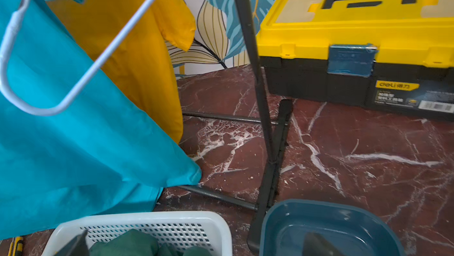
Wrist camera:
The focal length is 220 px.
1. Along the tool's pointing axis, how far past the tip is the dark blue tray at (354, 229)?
Approx. 162 mm.
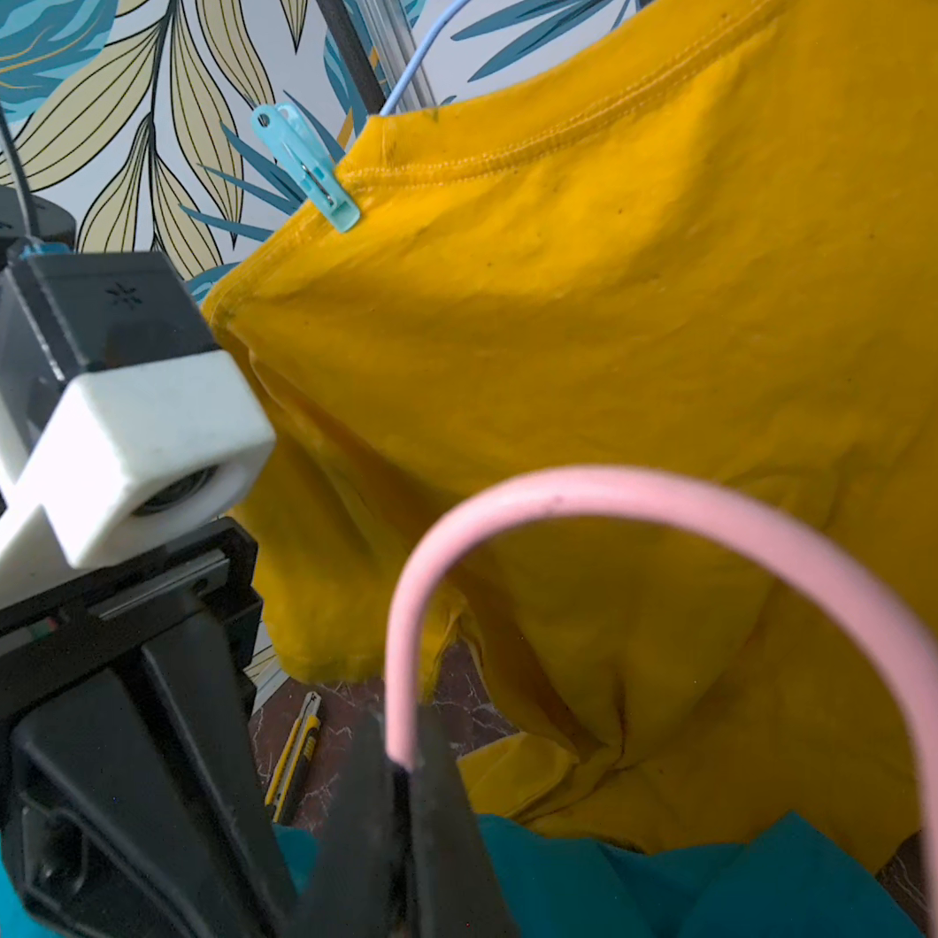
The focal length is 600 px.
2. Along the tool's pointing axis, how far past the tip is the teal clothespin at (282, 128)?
Approx. 194 mm.
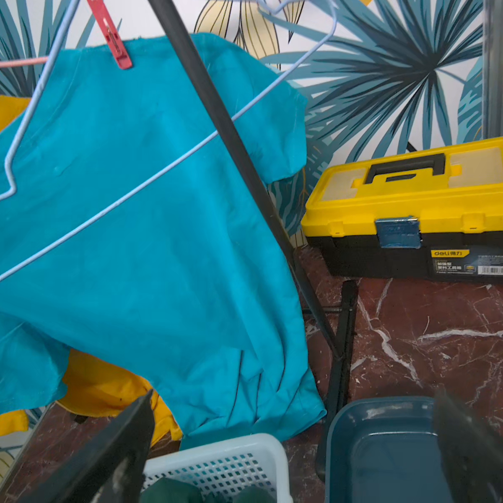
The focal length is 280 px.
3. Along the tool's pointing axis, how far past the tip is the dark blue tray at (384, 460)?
Approx. 149 mm.
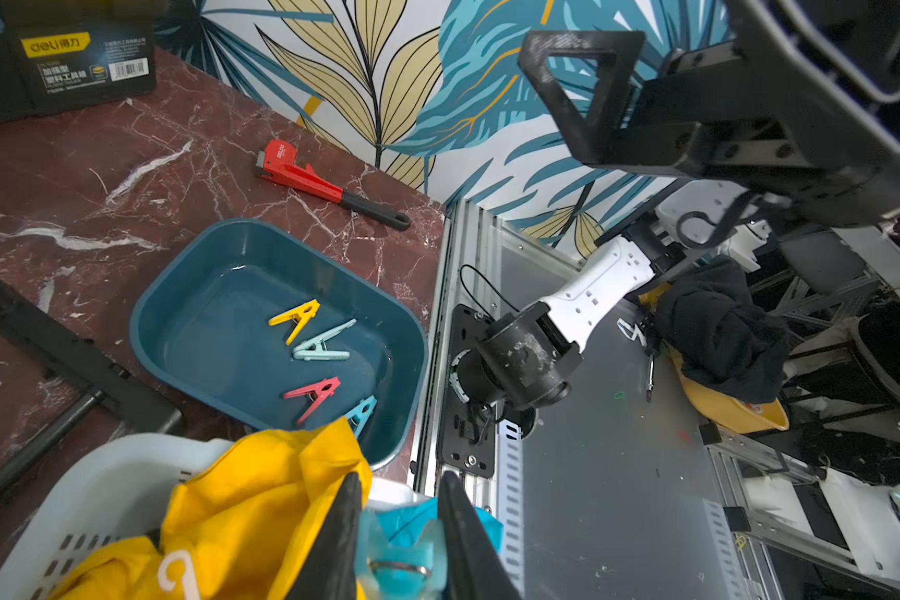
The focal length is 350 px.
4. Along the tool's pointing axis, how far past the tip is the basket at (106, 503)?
Approx. 65 mm.
